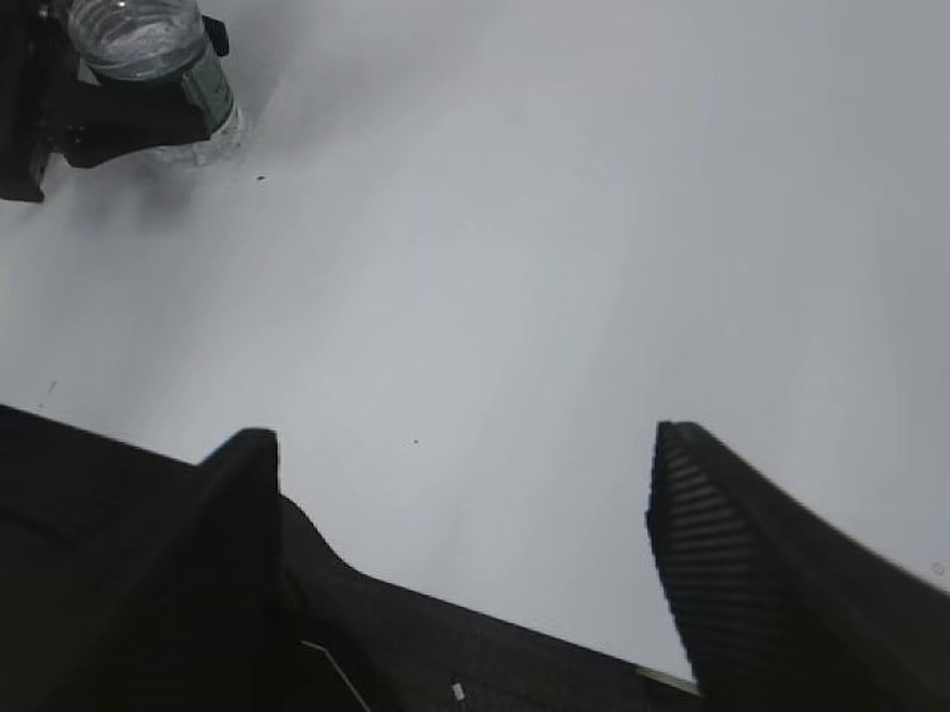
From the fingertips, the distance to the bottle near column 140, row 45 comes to 313 mm.
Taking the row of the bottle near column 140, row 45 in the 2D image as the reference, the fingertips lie below it.
